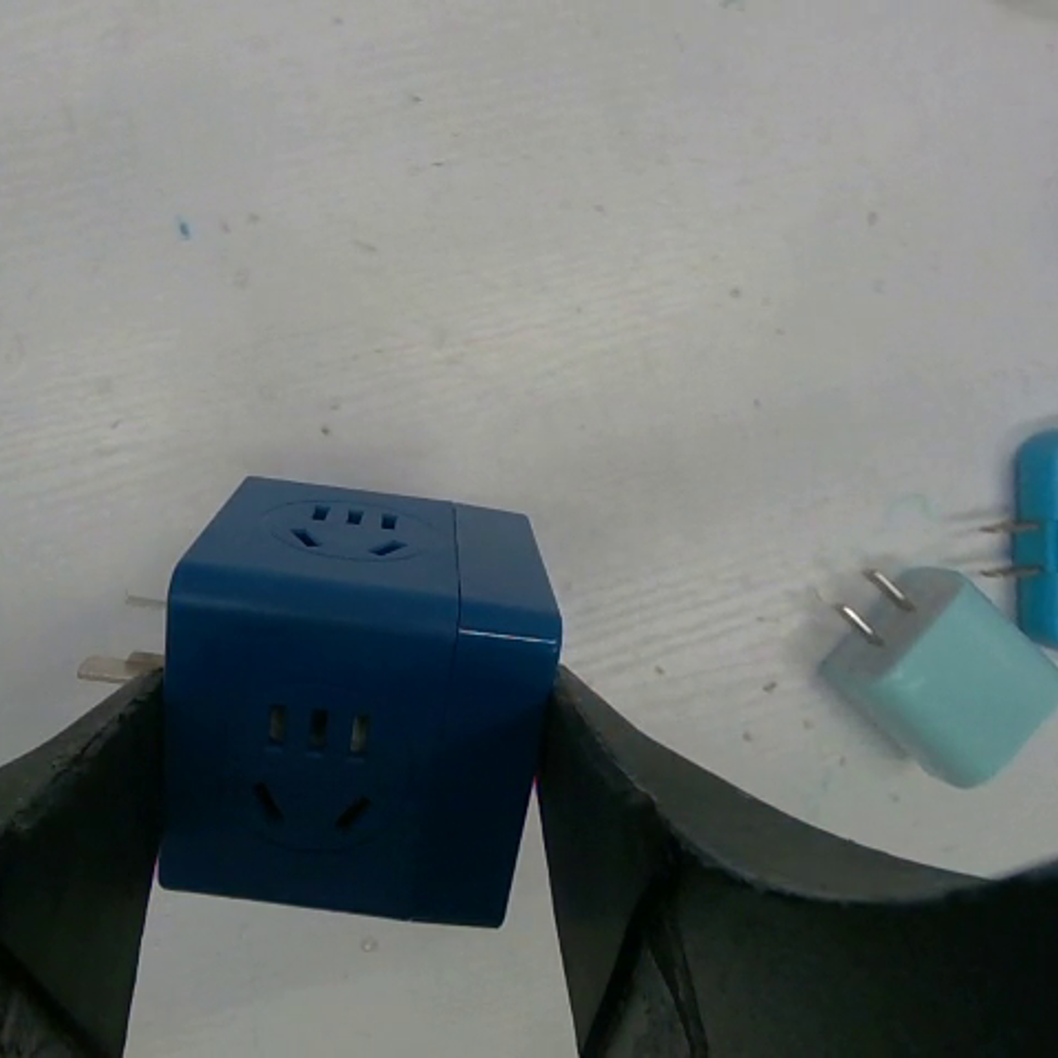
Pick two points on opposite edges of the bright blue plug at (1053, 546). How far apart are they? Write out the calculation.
Real size ≈ 6.0 cm
Endpoints: (1053, 428), (1053, 646)
Apparent size = 646 - 428 = 218 px
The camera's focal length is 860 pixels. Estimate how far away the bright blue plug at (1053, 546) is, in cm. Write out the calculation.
Distance from the camera = focal length · real size / apparent size = 860 · 6.0 / 218 = 23.7 cm
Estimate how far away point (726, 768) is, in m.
0.243
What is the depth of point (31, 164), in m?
0.218
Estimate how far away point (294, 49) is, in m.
0.221
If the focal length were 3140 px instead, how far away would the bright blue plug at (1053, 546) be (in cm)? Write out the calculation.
Distance from the camera = focal length · real size / apparent size = 3140 · 6.0 / 218 = 86.4 cm
